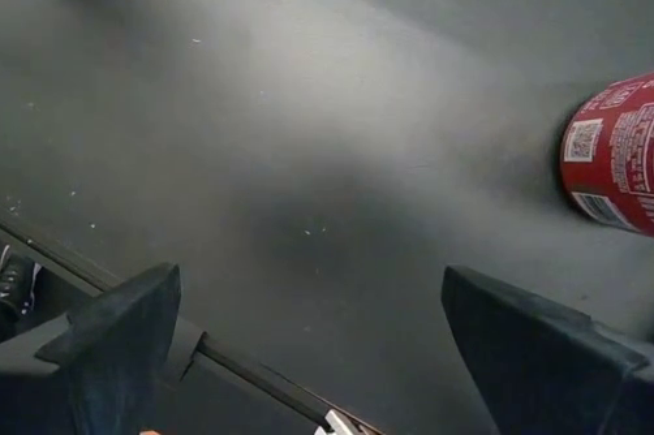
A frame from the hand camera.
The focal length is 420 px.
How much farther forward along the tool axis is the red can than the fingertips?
About 4.6 cm, forward only.
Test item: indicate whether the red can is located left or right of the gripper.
Right, I think.
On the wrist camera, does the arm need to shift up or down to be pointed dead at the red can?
Camera frame says up.
